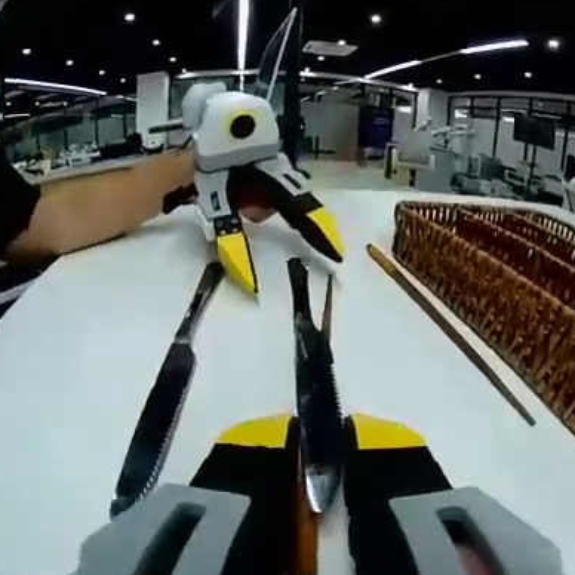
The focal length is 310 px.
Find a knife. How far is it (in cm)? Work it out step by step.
Pixel: (319, 405)
Edges: (296, 386), (335, 382)
Size in pixels = √((335 − 296)² + (386 − 382)²) = 39 px
True size ≈ 1.9 cm
Distance from the camera = focal length × true size / size in pixels = 310 × 1.9 / 39 = 15.1 cm
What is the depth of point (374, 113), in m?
5.218
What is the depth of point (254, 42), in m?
4.202
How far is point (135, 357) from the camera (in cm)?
16.5
